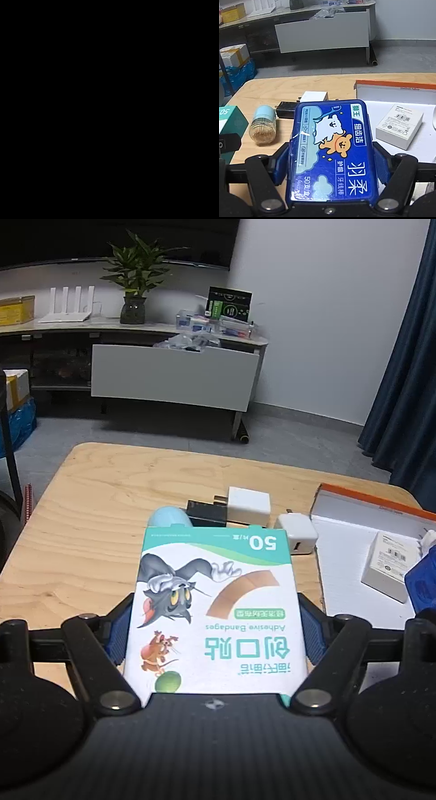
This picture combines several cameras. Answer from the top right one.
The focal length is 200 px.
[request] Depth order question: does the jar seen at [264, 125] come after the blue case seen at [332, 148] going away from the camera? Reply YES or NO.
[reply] YES.
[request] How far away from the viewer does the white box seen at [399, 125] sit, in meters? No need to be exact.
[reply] About 0.30m from the camera.
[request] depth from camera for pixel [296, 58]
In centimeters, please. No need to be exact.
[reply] Close to 160cm.
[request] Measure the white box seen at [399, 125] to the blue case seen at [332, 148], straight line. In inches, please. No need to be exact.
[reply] Somewhere around 8in.
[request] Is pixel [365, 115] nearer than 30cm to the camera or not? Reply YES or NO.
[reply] YES.
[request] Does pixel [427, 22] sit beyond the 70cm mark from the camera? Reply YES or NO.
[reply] YES.
